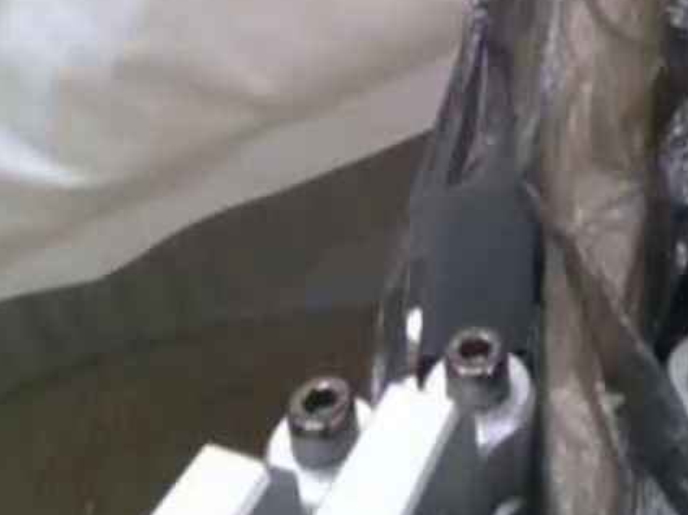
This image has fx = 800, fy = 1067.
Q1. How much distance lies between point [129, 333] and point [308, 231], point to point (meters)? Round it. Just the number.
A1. 0.18

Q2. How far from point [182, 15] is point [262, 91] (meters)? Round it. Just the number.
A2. 0.05

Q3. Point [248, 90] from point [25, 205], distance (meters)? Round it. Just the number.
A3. 0.11

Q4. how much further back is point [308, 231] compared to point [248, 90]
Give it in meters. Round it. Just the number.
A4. 0.22

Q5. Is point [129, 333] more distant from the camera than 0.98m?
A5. no

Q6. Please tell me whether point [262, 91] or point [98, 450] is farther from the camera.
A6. point [98, 450]

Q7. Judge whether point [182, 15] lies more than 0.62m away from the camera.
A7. no

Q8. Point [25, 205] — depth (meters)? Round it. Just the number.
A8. 0.41

